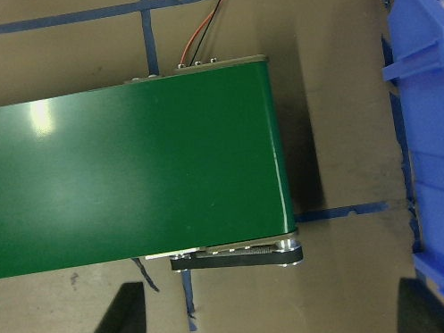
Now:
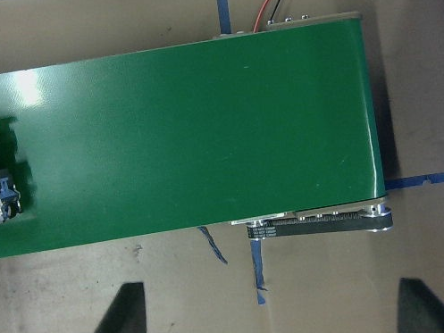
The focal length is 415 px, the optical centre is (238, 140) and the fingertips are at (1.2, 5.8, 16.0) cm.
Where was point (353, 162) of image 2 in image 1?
[262, 199]
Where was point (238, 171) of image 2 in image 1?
[155, 209]
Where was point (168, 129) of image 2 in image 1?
[90, 169]
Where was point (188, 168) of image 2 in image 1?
[108, 206]
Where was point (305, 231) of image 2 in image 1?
[221, 264]
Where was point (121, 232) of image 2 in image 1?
[55, 263]
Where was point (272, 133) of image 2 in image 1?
[186, 172]
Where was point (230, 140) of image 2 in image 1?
[148, 179]
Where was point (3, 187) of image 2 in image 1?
out of view
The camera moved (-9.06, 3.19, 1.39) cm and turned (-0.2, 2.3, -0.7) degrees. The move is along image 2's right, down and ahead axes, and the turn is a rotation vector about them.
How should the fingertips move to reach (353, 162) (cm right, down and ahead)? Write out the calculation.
In image 1: (262, 199)
Lens distortion: small
Without the rotation = (262, 199) rotated by (0.2, -2.3, 0.7) degrees = (245, 198)
Shift in x = 245 - 353 = -108 px
Pixels from centre = 245 - 238 = 7 px
Depth = (focal length * move right - pixels from centre * move ahead) / shift = (415 * (-9.06) - 7 * 1.39) / (-108) = (-3759.9 - 9.73) / (-108) = -3769.63 / (-108) = 34.9 cm
Right of the camera = (x - centre x) * depth / focal length = (353 - 238) * 34.9 / 415 = 9.7 cm
Down from the camera = (y - centre y) * depth / focal length = (162 - 140) * 34.9 / 415 = 1.9 cm
Offset = (right, down, depth) - fingertips = (9.7, 1.9, 34.9) - (1.2, 5.8, 16.0) = (8.5, -3.9, 18.9) cm
Between the fingers? no
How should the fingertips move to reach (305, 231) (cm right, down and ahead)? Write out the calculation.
In image 1: (221, 264)
Lens distortion: small
Without the rotation = (221, 264) rotated by (0.2, -2.3, 0.7) degrees = (203, 262)
Shift in x = 203 - 305 = -102 px
Pixels from centre = 203 - 238 = -35 px
Depth = (focal length * move right - pixels from centre * move ahead) / shift = (415 * (-9.06) - (-35) * 1.39) / (-102) = (-3759.9 - (-48.65)) / (-102) = -3711.25 / (-102) = 36.4 cm
Right of the camera = (x - centre x) * depth / focal length = (305 - 238) * 36.4 / 415 = 5.9 cm
Down from the camera = (y - centre y) * depth / focal length = (231 - 140) * 36.4 / 415 = 8.0 cm
Offset = (right, down, depth) - fingertips = (5.9, 8.0, 36.4) - (1.2, 5.8, 16.0) = (4.7, 2.2, 20.4) cm
Between the fingers? no
